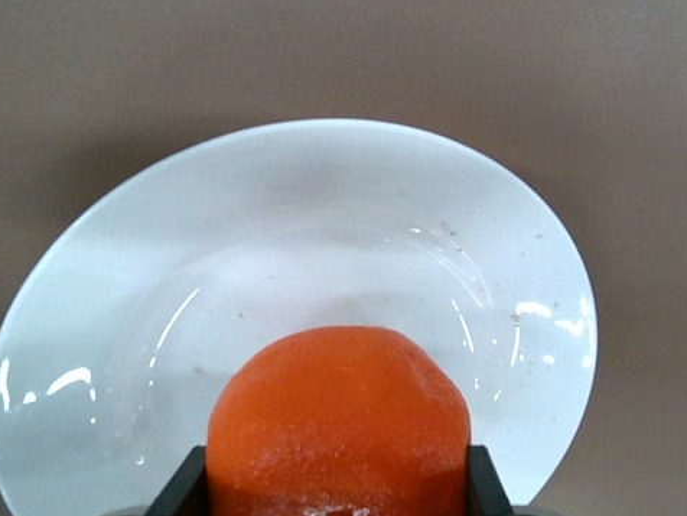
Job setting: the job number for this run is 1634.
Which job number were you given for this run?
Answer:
The job number for this run is 1634.
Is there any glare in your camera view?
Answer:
Yes, there are bright reflections on the shiny white dish, mostly towards its left and right sides.
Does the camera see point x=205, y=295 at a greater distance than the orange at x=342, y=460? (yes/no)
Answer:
Yes
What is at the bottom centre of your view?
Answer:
It is a rounded, orange object that looks like a piece of fruit or a model of one.
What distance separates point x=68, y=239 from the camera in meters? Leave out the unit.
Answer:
0.17
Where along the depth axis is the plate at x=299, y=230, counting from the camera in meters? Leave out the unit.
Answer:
0.20
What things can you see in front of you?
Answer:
I can see a rounded orange object between dark gripper fingers, a white dish and a plain brown surface.
